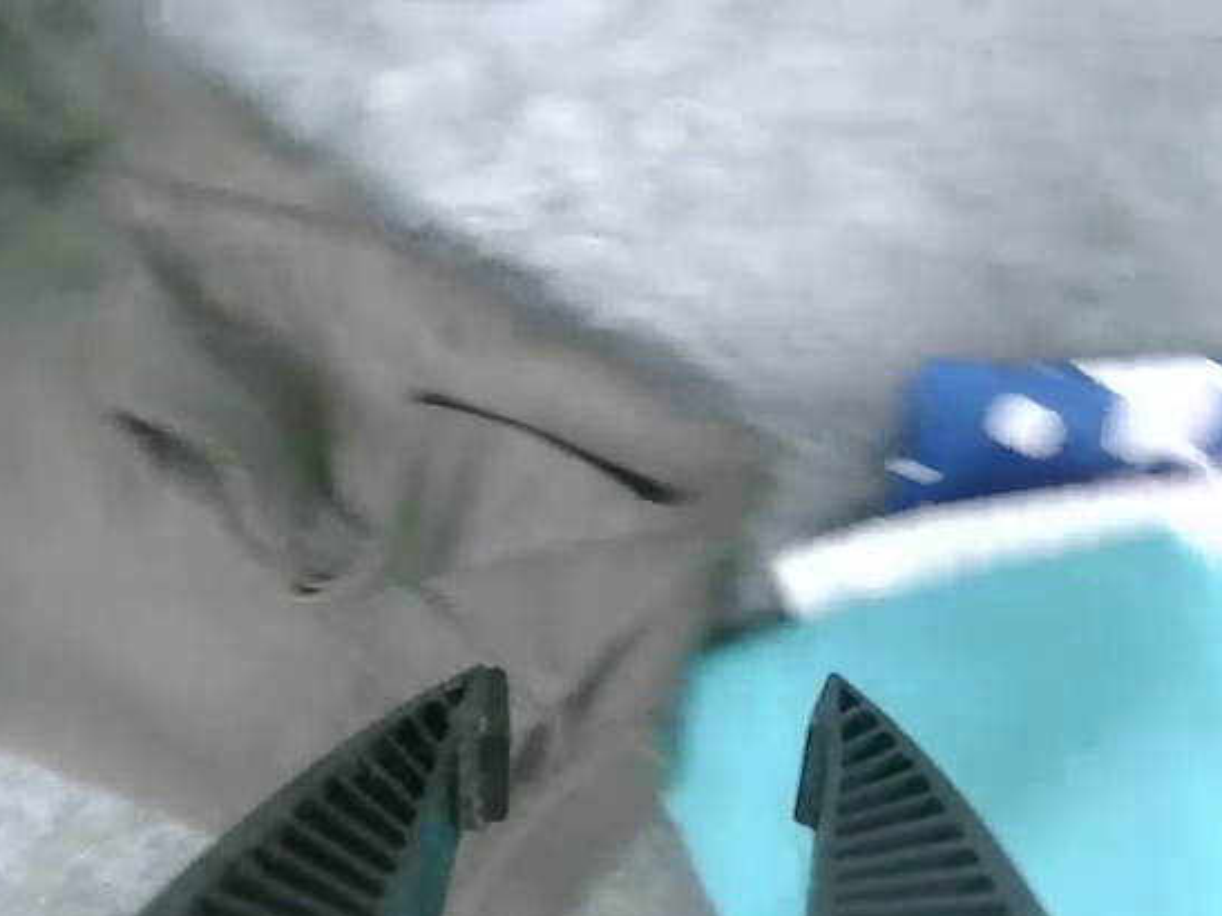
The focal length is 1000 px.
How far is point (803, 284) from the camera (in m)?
0.217
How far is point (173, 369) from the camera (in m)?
0.208
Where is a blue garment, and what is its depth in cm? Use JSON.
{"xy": [1100, 427], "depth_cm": 20.6}
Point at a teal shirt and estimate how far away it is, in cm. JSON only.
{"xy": [966, 740], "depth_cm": 18.2}
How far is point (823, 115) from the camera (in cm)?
20.9
